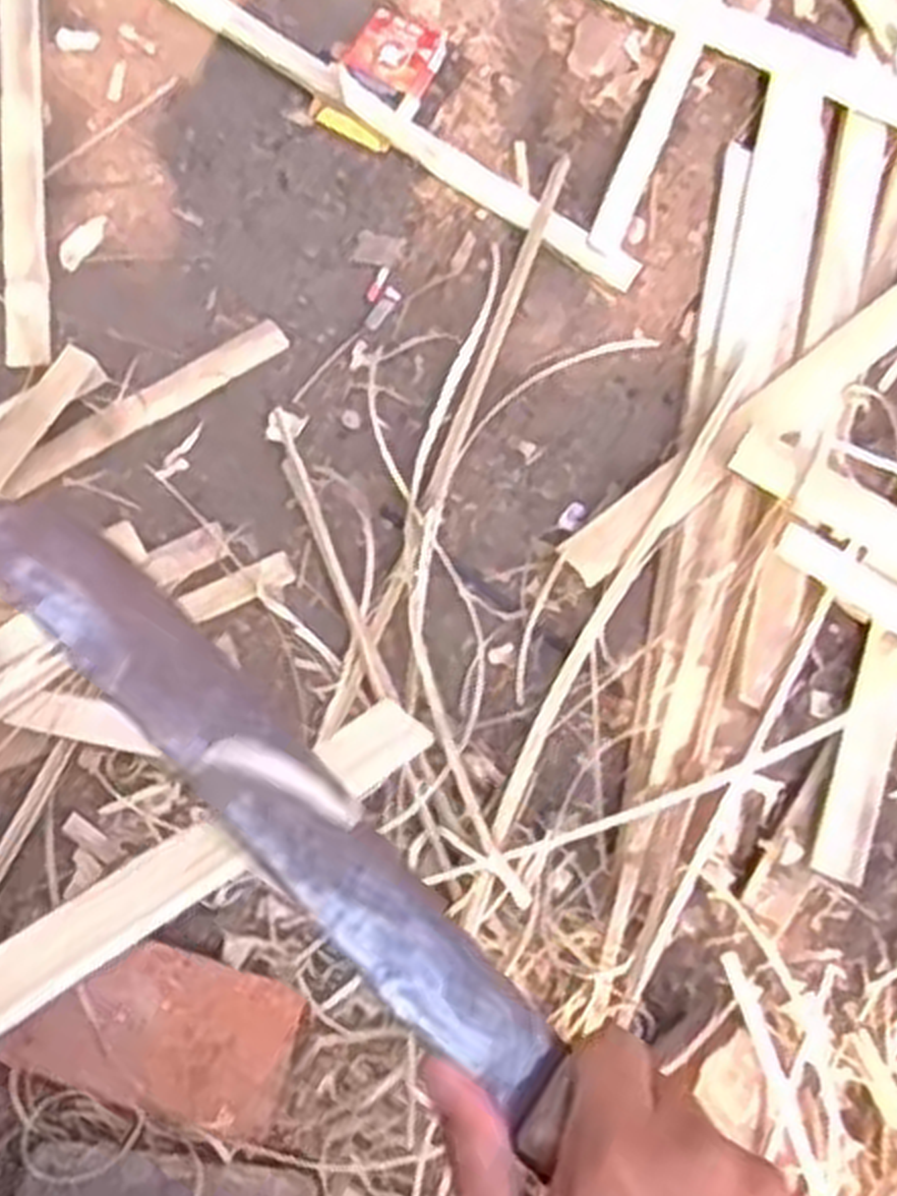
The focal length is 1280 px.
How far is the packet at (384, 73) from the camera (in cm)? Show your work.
Opposite edges: (413, 17), (347, 142)
True span ≈ 10.2 cm
Span in the image = √((413 - 347)² + (142 - 17)²) = 141 px
Depth = focal length × true span / span in the image = 1280 × 10.2 / 141 = 92.6 cm
